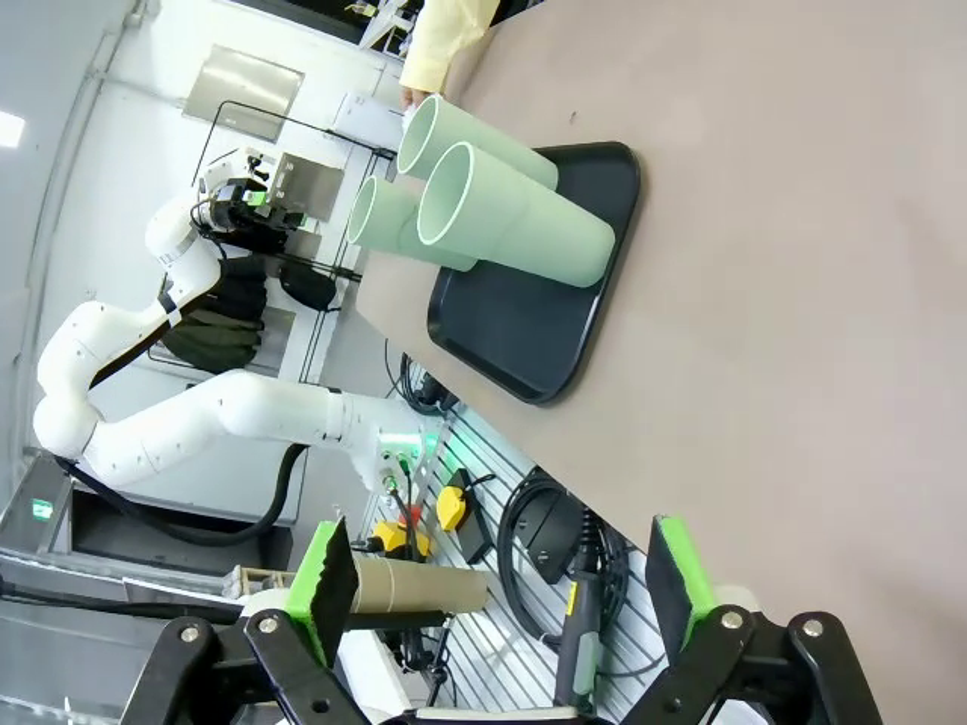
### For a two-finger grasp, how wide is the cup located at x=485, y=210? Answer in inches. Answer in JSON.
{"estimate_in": 2.9}

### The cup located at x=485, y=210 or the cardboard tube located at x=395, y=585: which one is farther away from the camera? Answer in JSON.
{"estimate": "cardboard tube"}

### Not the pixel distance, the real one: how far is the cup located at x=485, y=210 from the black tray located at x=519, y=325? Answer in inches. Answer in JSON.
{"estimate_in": 7.8}

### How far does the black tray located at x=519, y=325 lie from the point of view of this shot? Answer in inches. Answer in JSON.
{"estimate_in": 22.6}

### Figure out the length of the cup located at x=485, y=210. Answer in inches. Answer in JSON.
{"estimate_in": 6.7}

